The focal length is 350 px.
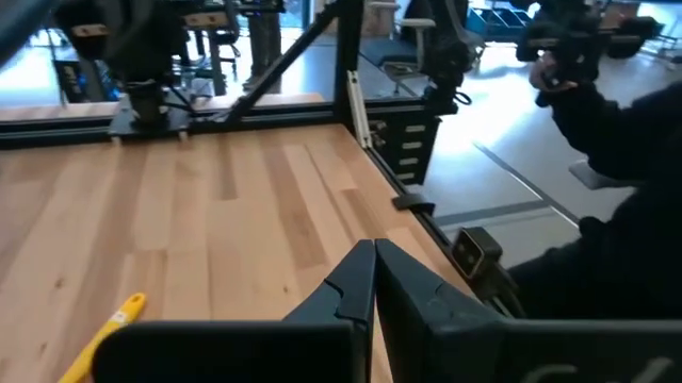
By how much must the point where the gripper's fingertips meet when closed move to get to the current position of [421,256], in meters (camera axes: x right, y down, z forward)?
(0.084, 0.056, 0.308)

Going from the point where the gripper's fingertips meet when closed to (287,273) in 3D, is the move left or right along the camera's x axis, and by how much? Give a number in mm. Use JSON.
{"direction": "left", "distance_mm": 72}

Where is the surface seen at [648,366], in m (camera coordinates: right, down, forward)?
(0.032, 0.018, 0.036)

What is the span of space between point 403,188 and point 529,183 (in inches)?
77.25

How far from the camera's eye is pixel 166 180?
50.9 centimetres

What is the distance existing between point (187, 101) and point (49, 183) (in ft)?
0.861

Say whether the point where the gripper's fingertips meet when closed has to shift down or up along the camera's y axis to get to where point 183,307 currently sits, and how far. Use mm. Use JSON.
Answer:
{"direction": "down", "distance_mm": 93}

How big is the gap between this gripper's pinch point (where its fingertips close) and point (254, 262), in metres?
0.310

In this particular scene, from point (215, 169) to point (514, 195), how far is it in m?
1.934

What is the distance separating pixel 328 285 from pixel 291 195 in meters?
0.435

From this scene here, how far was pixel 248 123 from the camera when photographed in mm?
652

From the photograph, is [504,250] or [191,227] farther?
[504,250]

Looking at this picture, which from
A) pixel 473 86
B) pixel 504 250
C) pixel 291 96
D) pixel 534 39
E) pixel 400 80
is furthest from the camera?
pixel 473 86

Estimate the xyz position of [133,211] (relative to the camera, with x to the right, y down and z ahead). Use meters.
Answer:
(-0.274, 0.022, 0.449)

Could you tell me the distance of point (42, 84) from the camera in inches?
102.55

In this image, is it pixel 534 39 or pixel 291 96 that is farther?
pixel 291 96

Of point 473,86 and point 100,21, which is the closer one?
point 100,21

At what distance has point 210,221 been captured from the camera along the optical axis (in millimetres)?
444

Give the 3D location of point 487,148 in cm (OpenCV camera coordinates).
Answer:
(105.3, -33.9, 251.4)

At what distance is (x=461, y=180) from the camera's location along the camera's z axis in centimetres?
214.3

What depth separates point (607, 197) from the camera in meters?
2.084

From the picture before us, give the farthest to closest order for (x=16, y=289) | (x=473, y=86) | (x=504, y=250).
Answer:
(x=473, y=86) > (x=504, y=250) > (x=16, y=289)

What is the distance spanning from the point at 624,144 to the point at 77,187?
85.4cm

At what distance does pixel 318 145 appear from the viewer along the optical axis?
62.8 cm

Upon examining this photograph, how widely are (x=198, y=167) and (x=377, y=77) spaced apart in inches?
96.09

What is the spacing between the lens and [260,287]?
1.196 feet

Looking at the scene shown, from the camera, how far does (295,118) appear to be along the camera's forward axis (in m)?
0.679
